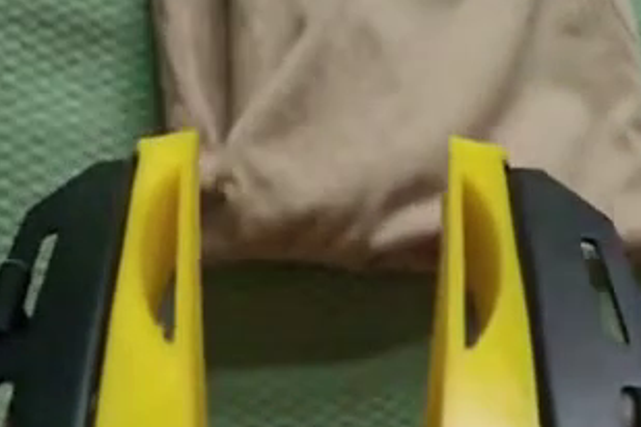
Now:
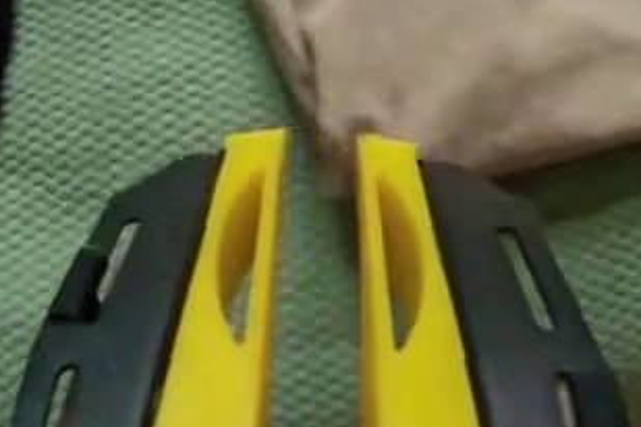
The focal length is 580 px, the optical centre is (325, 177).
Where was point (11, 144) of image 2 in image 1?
out of view
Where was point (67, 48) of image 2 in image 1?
out of view
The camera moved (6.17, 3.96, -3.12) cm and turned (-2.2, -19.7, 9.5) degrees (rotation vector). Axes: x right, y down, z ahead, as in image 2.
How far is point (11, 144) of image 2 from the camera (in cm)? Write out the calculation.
Match in image 1: out of view, so can't triangulate
Estimated depth: about 30.1 cm
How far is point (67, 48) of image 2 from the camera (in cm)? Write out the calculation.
Match in image 1: out of view, so can't triangulate
Estimated depth: about 31.2 cm
